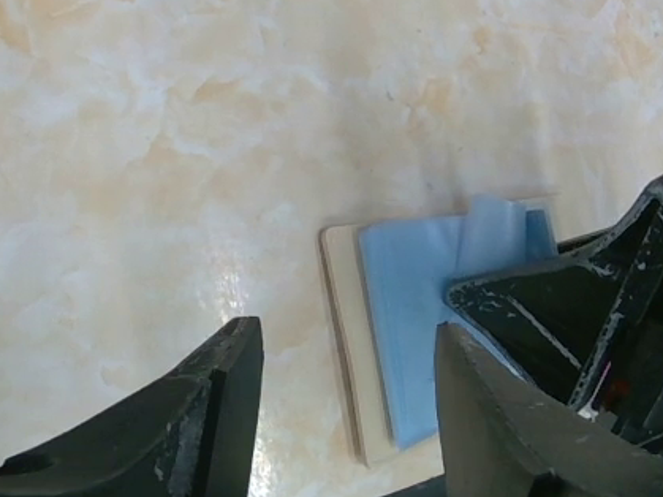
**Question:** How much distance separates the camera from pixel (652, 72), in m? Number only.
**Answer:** 0.431

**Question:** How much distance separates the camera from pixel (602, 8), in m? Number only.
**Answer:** 0.409

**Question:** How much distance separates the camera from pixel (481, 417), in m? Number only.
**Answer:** 0.091

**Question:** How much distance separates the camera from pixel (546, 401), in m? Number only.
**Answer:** 0.098

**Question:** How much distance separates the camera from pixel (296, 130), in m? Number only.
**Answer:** 0.292

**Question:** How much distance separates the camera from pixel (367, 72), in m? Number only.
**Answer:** 0.314

